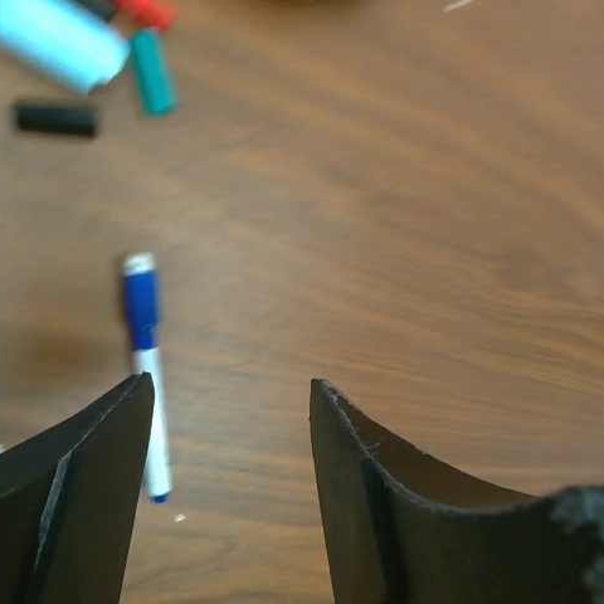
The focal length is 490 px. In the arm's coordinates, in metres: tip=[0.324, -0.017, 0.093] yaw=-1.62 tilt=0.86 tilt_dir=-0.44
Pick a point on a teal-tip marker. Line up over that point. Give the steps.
Teal-tip marker: at (157, 93)
Spot straight below the gripper: (164, 349)
Offset right in the image ≈ -0.006 m
Offset up in the image ≈ 0.106 m
Image right, in the arm's axes = (cos(yaw), sin(yaw)) = (cos(-1.62), sin(-1.62)) = (-0.049, -0.999)
Image up, in the arm's axes = (-sin(yaw), cos(yaw)) = (0.999, -0.049)
Move = offset right × image right + offset up × image up = -0.006 × (-0.049, -0.999) + 0.106 × (0.999, -0.049) = (0.106, 0.001) m
Target = tip + move = (0.324, -0.017) + (0.106, 0.001) = (0.430, -0.016) m
Distance to move = √(0.106² + 0.001²) = 0.106 m
Lined up already (within 0.02 m)? 0.106 ≥ 0.02, so no
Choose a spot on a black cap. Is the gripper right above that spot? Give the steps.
Black cap: at (35, 116)
Spot straight below the gripper: (164, 349)
Offset right in the image ≈ -0.052 m
Offset up in the image ≈ 0.092 m
Image right, in the arm's axes = (cos(yaw), sin(yaw)) = (cos(-1.62), sin(-1.62)) = (-0.049, -0.999)
Image up, in the arm's axes = (-sin(yaw), cos(yaw)) = (0.999, -0.049)
Move = offset right × image right + offset up × image up = -0.052 × (-0.049, -0.999) + 0.092 × (0.999, -0.049) = (0.094, 0.047) m
Target = tip + move = (0.324, -0.017) + (0.094, 0.047) = (0.418, 0.030) m
Distance to move = √(0.094² + 0.047²) = 0.105 m
Lined up (within 0.02 m)? 0.105 ≥ 0.02, so no
